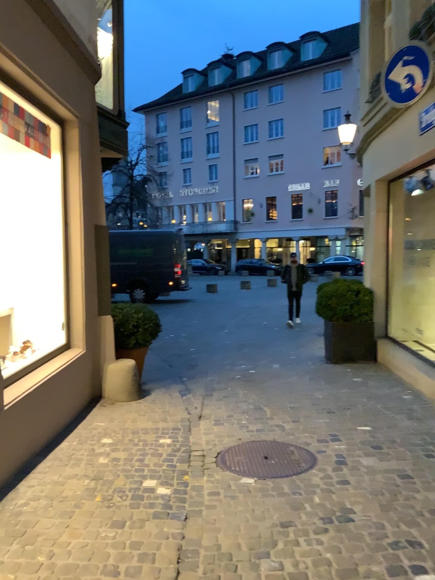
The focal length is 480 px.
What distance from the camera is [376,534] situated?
244 centimetres

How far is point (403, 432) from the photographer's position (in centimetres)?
388

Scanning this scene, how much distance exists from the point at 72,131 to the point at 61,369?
7.74 feet

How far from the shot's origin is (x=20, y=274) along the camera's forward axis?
15.5 feet

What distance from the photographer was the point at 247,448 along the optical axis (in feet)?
12.2

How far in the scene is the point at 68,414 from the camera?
14.2 ft

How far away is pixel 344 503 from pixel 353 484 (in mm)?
251

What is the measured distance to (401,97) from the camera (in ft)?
14.2

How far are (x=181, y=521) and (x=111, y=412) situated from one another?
2.16 m

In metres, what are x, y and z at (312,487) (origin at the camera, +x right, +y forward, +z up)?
(0.60, 3.00, -1.26)

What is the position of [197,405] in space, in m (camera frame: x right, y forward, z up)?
(-0.20, 4.87, -1.23)

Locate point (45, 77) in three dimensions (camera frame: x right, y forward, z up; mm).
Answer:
(-1351, 3807, 1630)

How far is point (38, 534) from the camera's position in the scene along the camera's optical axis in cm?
249

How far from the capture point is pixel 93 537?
8.16 feet

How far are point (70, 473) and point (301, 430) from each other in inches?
74.6

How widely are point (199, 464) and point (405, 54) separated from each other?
12.6 ft

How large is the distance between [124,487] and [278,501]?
970 mm

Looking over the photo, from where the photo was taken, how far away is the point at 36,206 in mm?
4918
